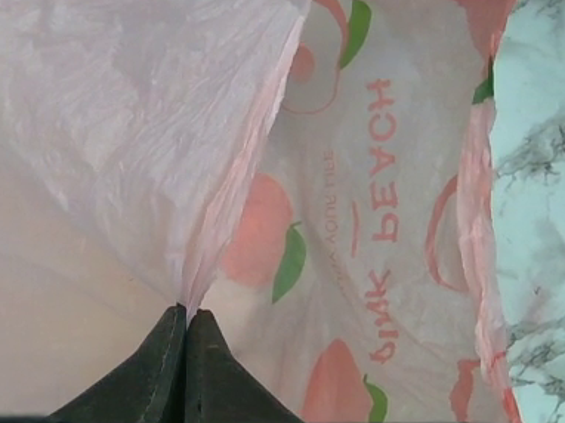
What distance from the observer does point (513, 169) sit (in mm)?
468

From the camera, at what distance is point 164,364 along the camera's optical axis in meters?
0.101

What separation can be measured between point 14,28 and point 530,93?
382 mm

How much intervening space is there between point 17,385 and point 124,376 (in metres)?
0.245

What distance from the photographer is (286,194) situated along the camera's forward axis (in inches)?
14.54

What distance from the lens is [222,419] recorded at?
7.8 cm

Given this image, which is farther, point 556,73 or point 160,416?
point 556,73

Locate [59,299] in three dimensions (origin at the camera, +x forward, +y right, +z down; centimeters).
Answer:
(30.4, -12.2, 4.8)

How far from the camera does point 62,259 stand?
11.91 inches

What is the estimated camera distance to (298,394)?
1.165 ft

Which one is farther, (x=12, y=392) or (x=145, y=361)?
(x=12, y=392)

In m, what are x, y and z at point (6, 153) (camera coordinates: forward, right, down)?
(0.296, -0.147, -0.031)

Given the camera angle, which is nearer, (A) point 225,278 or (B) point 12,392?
(B) point 12,392

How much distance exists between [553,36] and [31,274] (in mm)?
441

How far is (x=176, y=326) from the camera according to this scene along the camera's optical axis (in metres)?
0.127

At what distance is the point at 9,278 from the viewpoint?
30.1 centimetres

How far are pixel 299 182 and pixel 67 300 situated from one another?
154 millimetres

